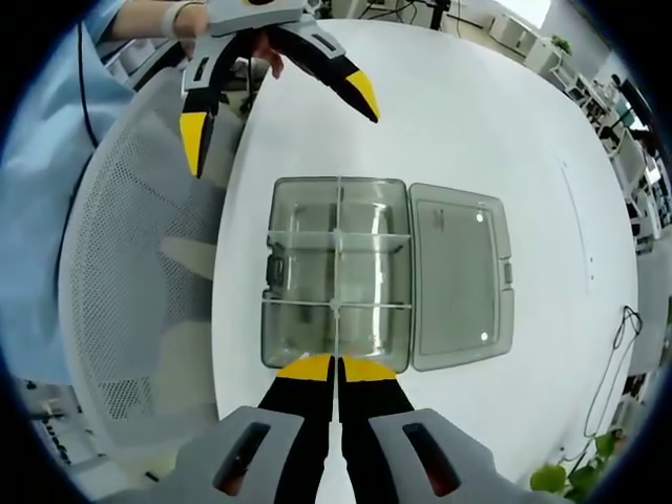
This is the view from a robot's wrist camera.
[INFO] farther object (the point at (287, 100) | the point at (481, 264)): The point at (287, 100)
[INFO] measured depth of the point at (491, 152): 240 mm
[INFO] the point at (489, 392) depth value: 179 mm
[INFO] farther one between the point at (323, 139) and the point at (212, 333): The point at (323, 139)
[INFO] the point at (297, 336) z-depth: 204 mm
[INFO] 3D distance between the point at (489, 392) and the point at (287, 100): 480 mm
